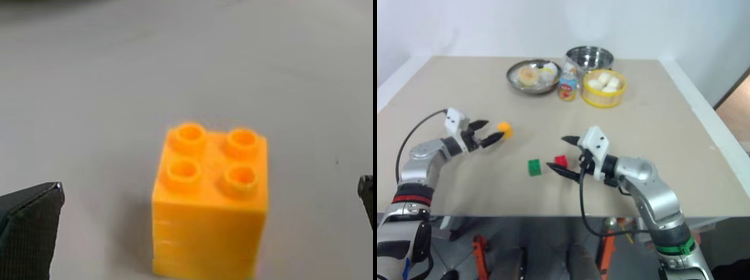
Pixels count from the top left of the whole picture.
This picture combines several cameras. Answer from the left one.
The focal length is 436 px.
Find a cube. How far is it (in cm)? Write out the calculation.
Pixel: (210, 203)
Endpoints: (152, 198), (267, 210)
Apparent span = √((267 − 152)² + (210 − 198)²) = 116 px
Physical span ≈ 3.1 cm
Distance from the camera = focal length × physical span ÷ apparent span = 436 × 3.1 ÷ 116 = 11.7 cm
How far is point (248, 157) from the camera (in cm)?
12.6
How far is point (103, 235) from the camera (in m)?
0.147
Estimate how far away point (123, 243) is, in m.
0.145
